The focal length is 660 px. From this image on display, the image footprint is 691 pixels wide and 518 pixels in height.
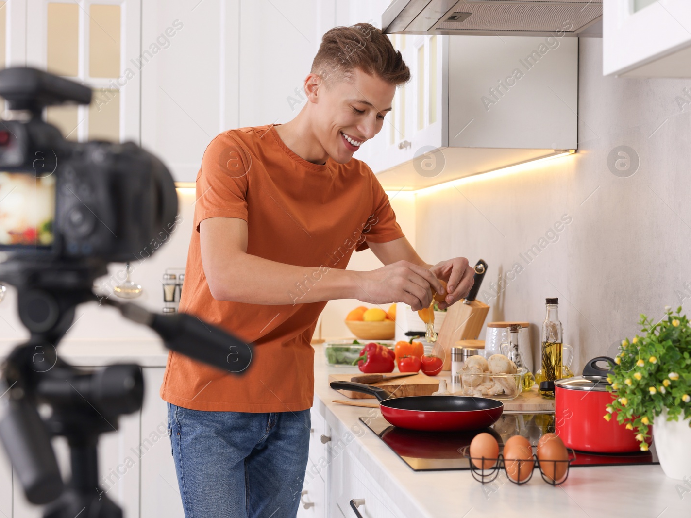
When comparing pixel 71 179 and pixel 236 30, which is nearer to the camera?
pixel 71 179

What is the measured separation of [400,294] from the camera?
1035mm

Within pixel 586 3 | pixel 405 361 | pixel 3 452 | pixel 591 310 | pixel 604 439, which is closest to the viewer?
pixel 3 452

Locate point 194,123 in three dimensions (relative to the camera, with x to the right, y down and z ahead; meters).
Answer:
(-0.60, -0.54, 2.61)

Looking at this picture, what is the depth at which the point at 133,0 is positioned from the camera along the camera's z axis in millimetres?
2542

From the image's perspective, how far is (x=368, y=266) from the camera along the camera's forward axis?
3.04 meters

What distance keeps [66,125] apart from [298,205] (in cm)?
163

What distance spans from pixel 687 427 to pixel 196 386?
0.78 m

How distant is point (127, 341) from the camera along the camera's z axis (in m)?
2.79

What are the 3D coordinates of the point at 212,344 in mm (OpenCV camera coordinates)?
(-63, 40, 308)

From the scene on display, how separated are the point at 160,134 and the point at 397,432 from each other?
72.1 inches

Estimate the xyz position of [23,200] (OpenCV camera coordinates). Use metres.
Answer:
(-0.14, -0.03, 0.28)

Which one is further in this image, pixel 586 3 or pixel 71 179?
pixel 586 3

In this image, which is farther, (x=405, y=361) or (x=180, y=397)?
(x=405, y=361)

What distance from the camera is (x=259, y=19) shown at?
9.01 ft

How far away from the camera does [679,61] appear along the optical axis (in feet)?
2.31

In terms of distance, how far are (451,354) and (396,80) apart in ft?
2.71

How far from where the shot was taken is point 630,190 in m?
1.31

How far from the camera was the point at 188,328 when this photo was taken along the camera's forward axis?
0.30 meters

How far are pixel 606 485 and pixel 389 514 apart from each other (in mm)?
329

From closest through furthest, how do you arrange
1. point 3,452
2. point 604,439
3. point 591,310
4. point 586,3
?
point 3,452
point 604,439
point 586,3
point 591,310

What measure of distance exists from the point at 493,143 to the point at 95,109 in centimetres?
171

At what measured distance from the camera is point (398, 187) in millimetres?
2831
